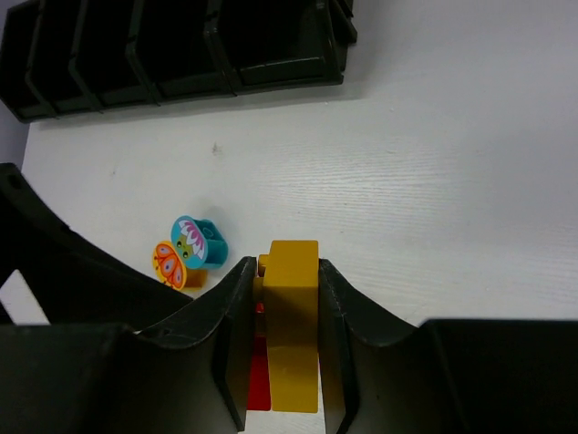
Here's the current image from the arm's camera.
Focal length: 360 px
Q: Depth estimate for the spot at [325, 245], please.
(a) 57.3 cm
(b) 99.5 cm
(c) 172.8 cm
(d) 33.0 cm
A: (d) 33.0 cm
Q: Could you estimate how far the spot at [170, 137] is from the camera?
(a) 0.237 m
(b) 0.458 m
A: (b) 0.458 m
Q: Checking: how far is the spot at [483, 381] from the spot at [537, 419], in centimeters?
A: 0.4 cm.
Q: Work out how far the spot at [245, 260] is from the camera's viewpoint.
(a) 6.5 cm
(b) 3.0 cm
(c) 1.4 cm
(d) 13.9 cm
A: (d) 13.9 cm
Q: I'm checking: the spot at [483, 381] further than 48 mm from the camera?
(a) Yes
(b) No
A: (b) No
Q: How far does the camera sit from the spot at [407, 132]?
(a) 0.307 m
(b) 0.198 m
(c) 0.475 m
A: (a) 0.307 m
